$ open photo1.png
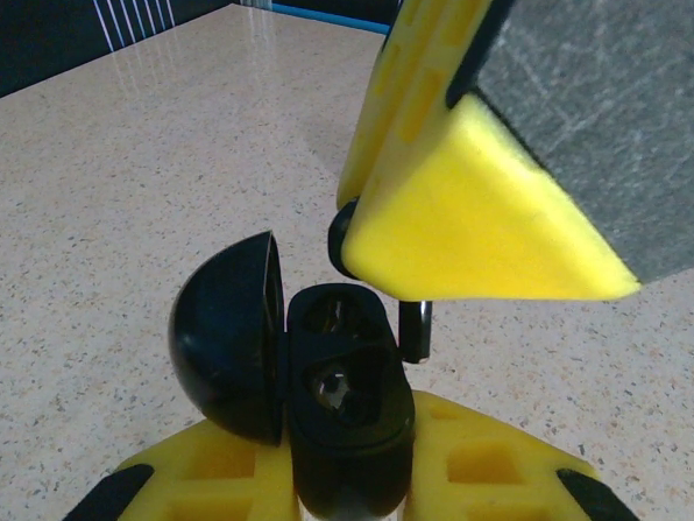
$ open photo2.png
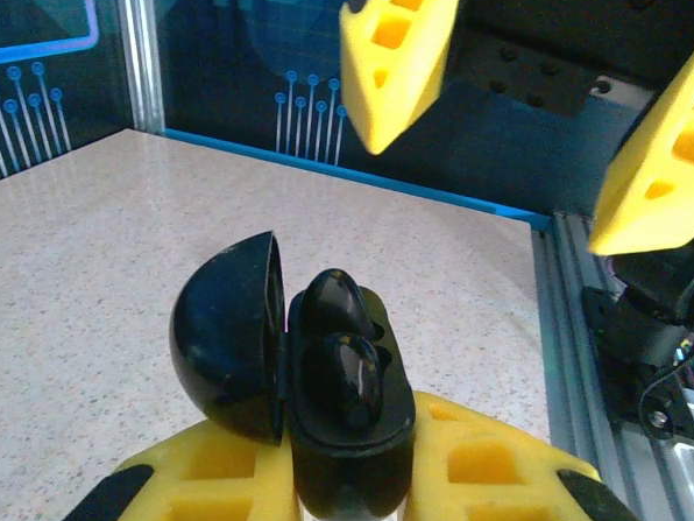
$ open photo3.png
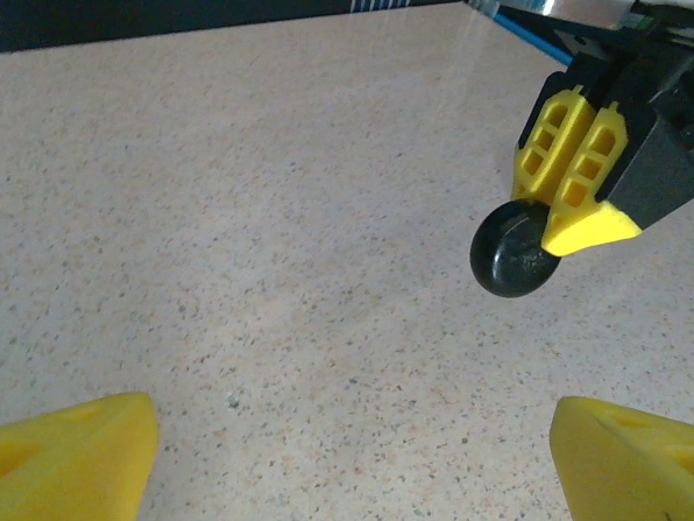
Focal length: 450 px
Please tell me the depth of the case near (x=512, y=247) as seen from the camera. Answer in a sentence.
From where the picture was taken, the case near (x=512, y=247) is about 207 millimetres away.
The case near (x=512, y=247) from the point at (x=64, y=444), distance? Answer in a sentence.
The direct distance between the case near (x=512, y=247) and the point at (x=64, y=444) works out to 185 millimetres.
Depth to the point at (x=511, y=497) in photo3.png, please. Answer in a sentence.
The depth of the point at (x=511, y=497) in photo3.png is 254 millimetres.
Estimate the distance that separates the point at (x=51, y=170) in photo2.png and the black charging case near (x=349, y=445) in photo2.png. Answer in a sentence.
The real-world distance between the point at (x=51, y=170) in photo2.png and the black charging case near (x=349, y=445) in photo2.png is approximately 731 millimetres.
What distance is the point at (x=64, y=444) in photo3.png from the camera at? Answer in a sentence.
The point at (x=64, y=444) in photo3.png sits 68 millimetres from the camera.
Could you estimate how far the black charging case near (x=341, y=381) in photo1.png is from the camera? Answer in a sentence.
The camera's distance to the black charging case near (x=341, y=381) in photo1.png comes out to 79 millimetres.
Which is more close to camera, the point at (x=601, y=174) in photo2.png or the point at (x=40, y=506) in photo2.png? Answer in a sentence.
Out of the point at (x=601, y=174) in photo2.png and the point at (x=40, y=506) in photo2.png, closest to the camera is the point at (x=40, y=506) in photo2.png.
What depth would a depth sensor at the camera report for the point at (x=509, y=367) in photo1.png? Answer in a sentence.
Looking through the camera, the point at (x=509, y=367) in photo1.png is about 257 millimetres away.
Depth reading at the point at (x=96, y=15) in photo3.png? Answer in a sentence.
The point at (x=96, y=15) in photo3.png appears at a camera distance of 457 millimetres.
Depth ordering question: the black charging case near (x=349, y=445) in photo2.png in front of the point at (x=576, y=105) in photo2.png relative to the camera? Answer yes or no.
Yes.
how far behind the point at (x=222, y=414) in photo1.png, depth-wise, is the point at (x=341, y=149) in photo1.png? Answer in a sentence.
The extra depth of the point at (x=341, y=149) in photo1.png over the point at (x=222, y=414) in photo1.png is 354 millimetres.
